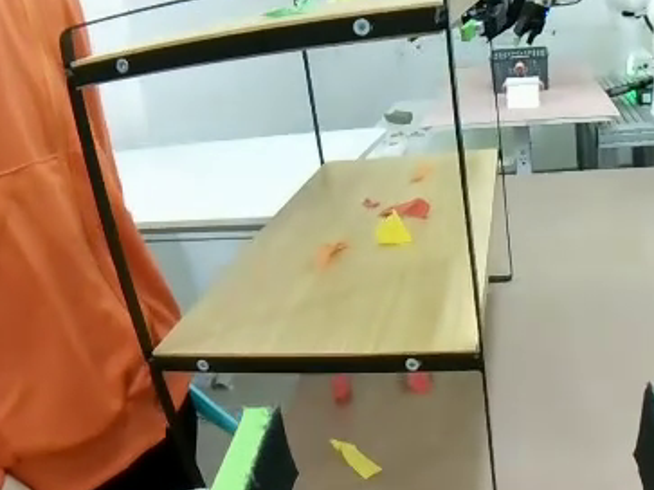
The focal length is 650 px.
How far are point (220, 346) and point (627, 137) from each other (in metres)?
1.763

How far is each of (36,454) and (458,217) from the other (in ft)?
1.517

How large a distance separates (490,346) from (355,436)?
17.3 cm

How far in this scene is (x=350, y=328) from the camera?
1.241 feet

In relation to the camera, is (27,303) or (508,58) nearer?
(27,303)

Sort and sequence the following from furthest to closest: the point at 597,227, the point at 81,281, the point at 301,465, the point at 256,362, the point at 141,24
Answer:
the point at 141,24
the point at 597,227
the point at 81,281
the point at 301,465
the point at 256,362

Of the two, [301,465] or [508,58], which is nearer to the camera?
[301,465]

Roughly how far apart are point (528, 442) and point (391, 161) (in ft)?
1.095

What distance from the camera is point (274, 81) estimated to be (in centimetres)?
278.6

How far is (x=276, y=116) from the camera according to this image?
9.190 ft

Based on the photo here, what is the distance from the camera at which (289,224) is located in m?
0.558

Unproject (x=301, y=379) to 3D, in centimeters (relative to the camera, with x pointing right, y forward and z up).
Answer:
(-2.6, 62.2, -12.9)

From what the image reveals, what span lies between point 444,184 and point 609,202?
439 millimetres

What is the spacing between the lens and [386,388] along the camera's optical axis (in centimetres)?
58.8

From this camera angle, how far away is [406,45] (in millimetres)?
3409

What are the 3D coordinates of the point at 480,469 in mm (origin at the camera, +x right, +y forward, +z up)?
(113, 469, -172)

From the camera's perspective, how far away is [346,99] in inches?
140.92

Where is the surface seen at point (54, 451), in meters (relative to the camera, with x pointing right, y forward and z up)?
(-0.275, 0.593, -0.204)

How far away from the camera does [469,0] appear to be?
92.4cm

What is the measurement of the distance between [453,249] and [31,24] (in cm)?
46.8

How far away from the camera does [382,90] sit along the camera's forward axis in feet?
11.549

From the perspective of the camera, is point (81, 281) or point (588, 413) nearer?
point (588, 413)

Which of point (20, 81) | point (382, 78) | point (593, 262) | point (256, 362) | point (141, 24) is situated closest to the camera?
point (256, 362)
